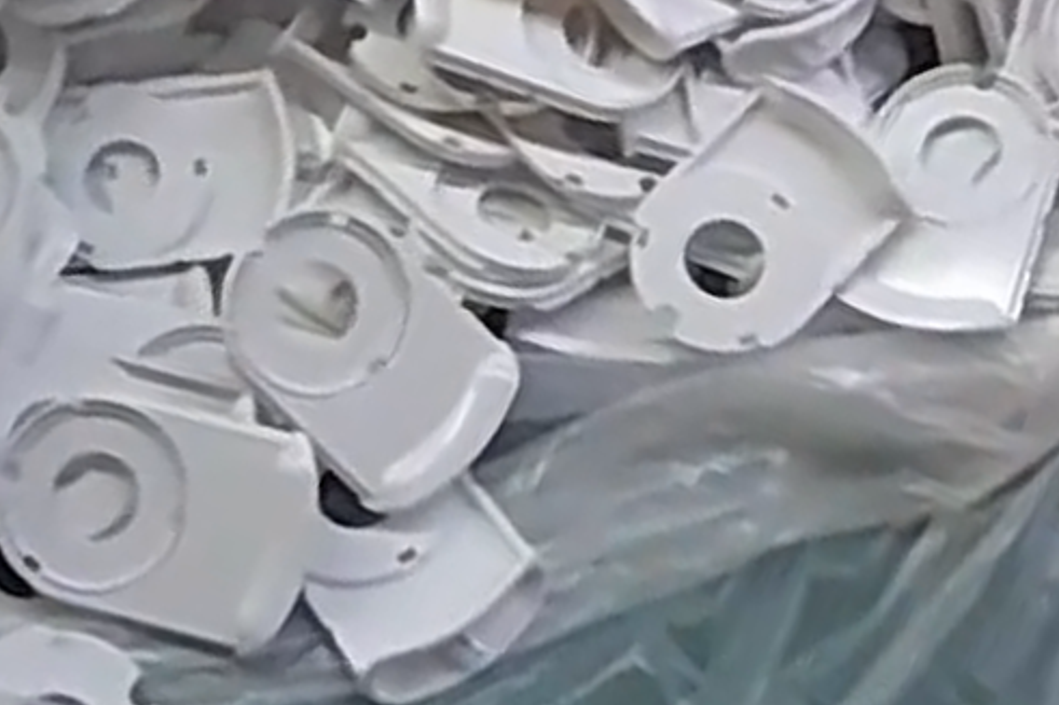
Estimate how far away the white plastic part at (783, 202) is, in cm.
51.5
